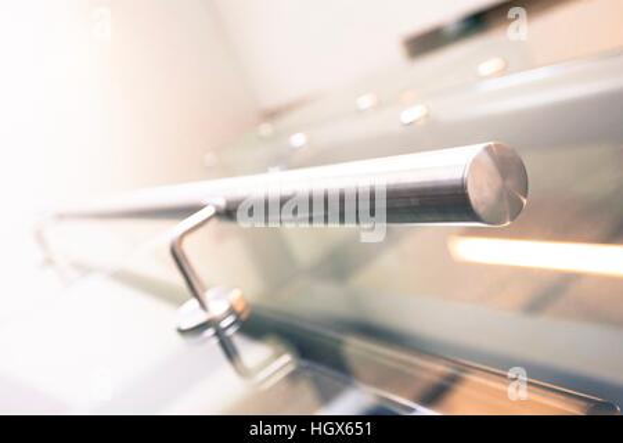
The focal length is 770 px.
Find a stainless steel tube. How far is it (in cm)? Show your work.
Pixel: (398, 176)
Endpoints: (57, 213), (526, 180)
Apparent size = sqrt((526 - 57)^2 + (213 - 180)^2) = 470 px
Physical size ≈ 45.0 cm
Depth = focal length * physical size / apparent size = 770 * 45.0 / 470 = 73.7 cm
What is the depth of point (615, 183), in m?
1.030
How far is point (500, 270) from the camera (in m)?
0.973
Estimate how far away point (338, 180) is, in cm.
80.9
